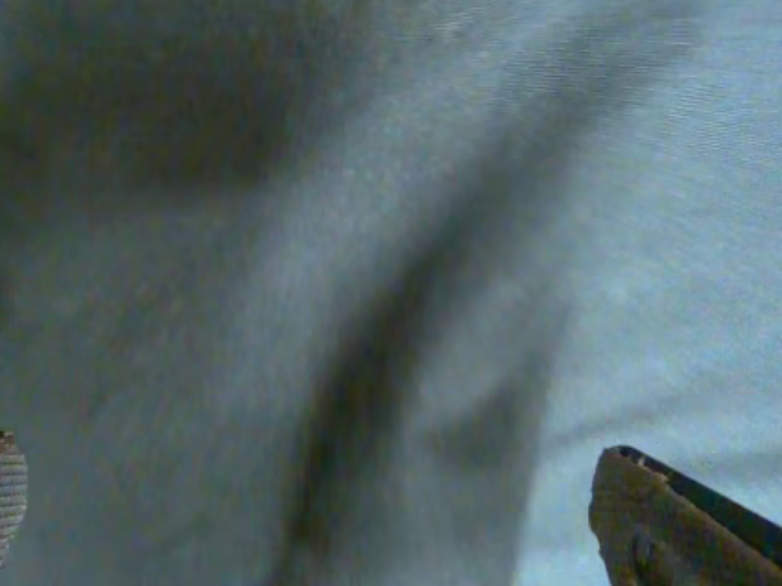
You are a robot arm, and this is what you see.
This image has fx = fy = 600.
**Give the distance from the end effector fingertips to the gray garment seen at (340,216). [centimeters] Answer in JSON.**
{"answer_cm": 5.4}

